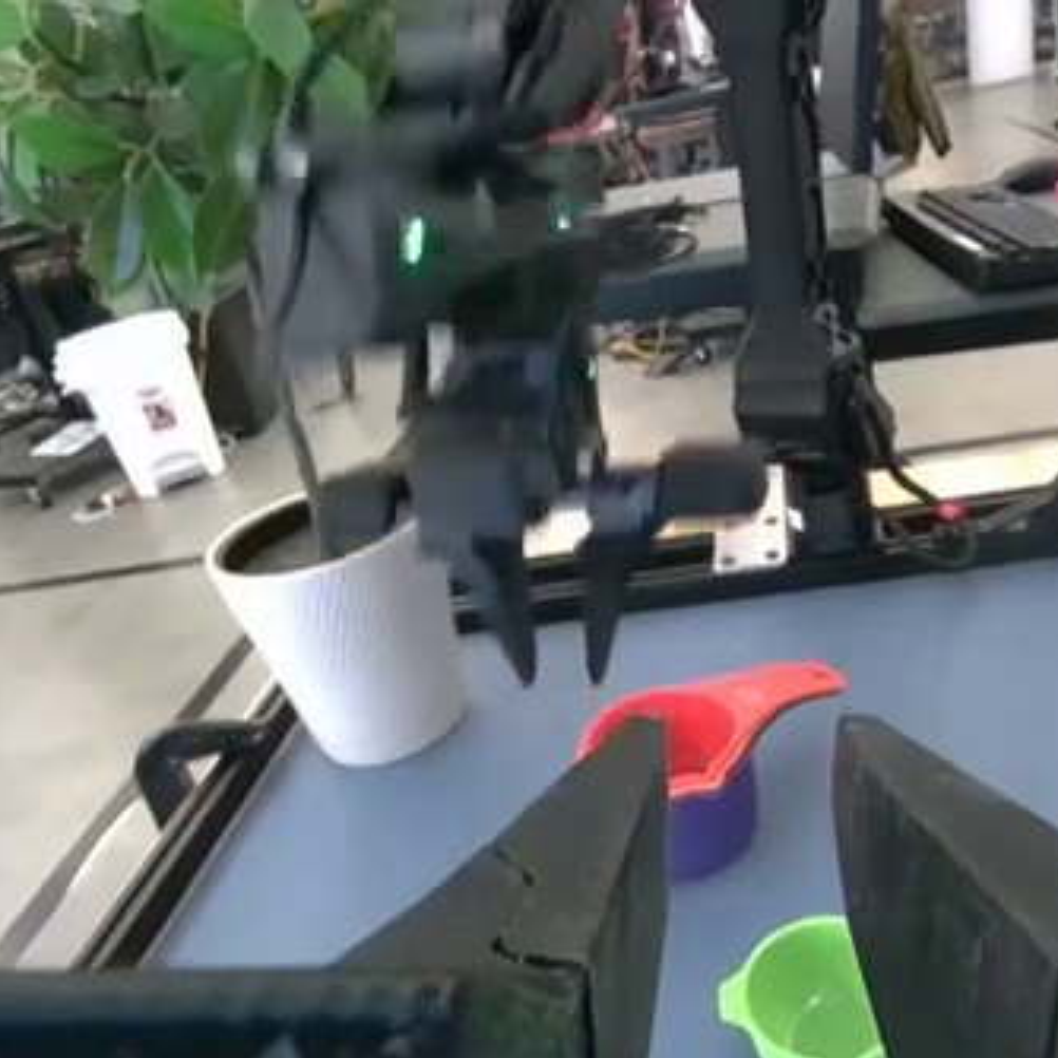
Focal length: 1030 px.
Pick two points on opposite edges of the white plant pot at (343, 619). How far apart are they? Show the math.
Physical size ≈ 17.0 cm
Opposite edges: (281, 502), (432, 740)
Apparent size = √((432 - 281)² + (740 - 502)²) = 282 px
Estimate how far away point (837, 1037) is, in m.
0.39
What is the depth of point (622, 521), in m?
0.42
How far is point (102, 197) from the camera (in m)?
0.42
